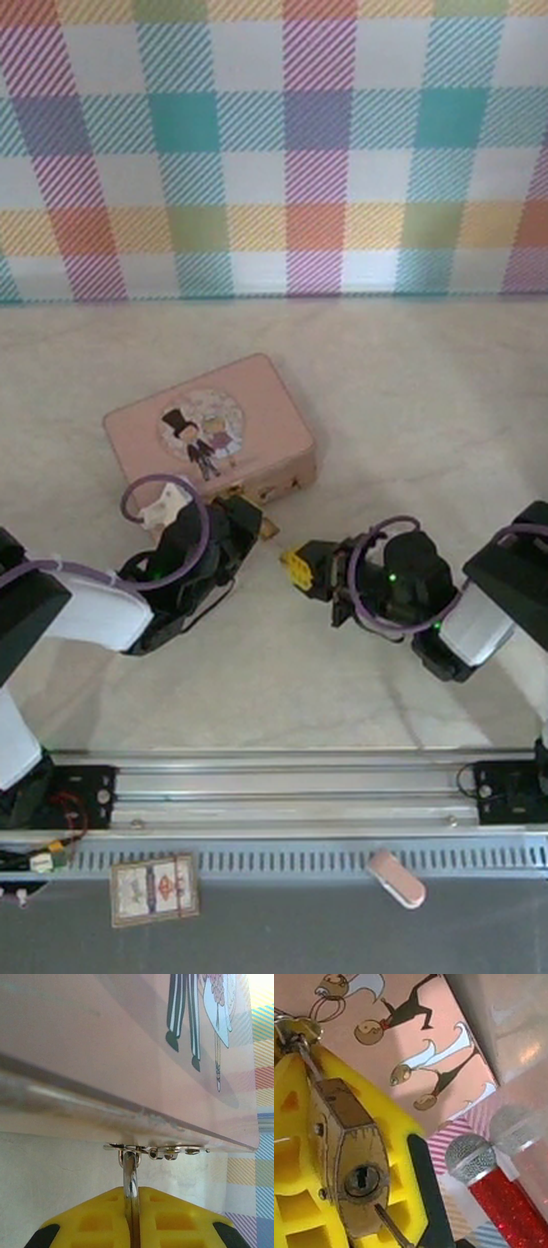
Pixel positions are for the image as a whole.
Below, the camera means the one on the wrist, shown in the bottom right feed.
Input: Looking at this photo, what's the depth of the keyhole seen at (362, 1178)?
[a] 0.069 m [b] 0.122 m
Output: [b] 0.122 m
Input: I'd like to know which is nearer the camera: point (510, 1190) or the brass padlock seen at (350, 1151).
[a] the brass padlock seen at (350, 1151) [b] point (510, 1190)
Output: [a] the brass padlock seen at (350, 1151)
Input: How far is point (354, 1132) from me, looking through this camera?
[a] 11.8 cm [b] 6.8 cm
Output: [a] 11.8 cm
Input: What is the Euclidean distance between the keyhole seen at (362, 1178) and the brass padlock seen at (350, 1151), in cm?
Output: 0.7 cm
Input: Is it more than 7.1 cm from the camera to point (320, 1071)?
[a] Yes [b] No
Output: [a] Yes
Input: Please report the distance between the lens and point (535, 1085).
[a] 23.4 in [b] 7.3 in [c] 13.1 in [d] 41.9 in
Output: [b] 7.3 in
